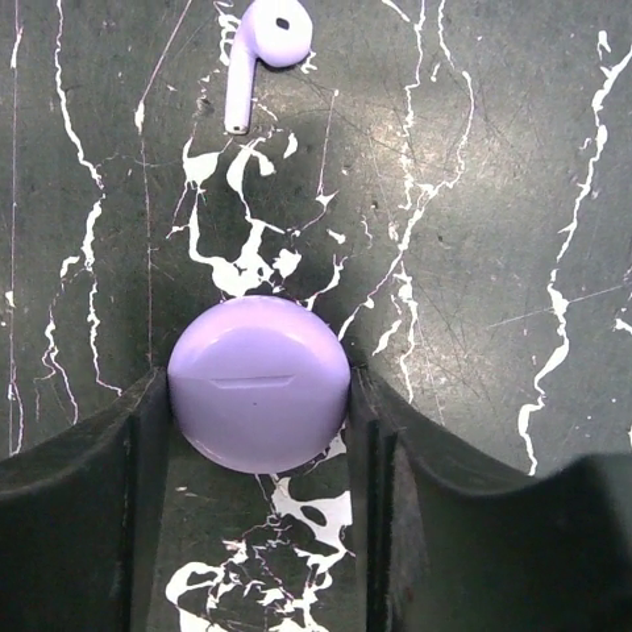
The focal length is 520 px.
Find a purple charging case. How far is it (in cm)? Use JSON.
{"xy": [258, 369], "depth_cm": 12.9}
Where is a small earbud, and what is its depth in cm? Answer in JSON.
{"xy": [275, 26], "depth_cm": 11.6}
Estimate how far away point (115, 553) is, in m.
0.07
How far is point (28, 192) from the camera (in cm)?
13.8
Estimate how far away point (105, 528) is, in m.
0.06
